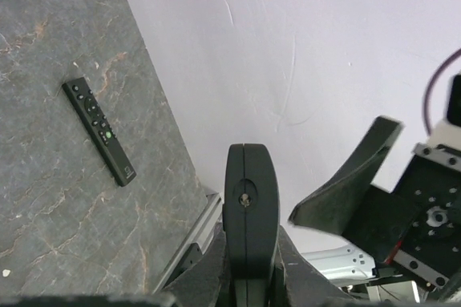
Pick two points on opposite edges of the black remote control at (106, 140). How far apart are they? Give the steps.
True size ≈ 15.1 cm
Edge pixels: (71, 80), (129, 181)
Apparent size = sqrt((129 - 71)^2 + (181 - 80)^2) = 116 px
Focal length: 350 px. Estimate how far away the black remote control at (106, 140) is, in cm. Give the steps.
Depth = focal length * true size / apparent size = 350 * 15.1 / 116 = 45.6 cm
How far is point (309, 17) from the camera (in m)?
0.67
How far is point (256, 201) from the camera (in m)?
0.09
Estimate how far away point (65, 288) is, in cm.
36.6
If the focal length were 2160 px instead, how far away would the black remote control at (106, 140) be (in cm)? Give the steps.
Depth = focal length * true size / apparent size = 2160 * 15.1 / 116 = 281.2 cm
